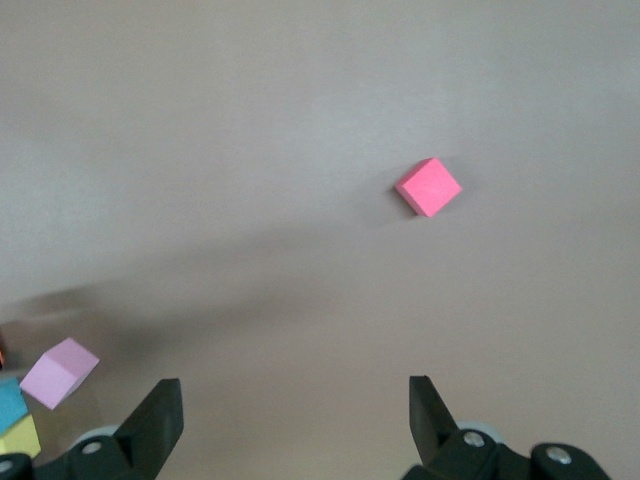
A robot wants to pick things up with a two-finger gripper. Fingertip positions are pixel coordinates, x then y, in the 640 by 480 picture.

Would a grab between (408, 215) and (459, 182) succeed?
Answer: Yes

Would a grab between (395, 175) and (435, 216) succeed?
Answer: Yes

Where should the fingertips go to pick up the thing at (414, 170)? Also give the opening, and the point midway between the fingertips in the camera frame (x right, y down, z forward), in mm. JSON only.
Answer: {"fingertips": [[422, 217], [428, 155]], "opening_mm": 90, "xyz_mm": [149, -79, 561]}

